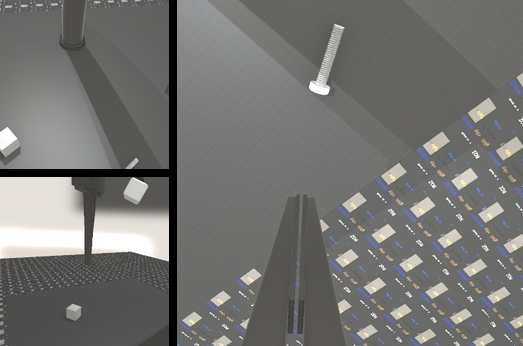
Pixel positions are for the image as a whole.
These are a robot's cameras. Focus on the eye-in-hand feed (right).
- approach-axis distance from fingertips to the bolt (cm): 27.1
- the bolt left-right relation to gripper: right
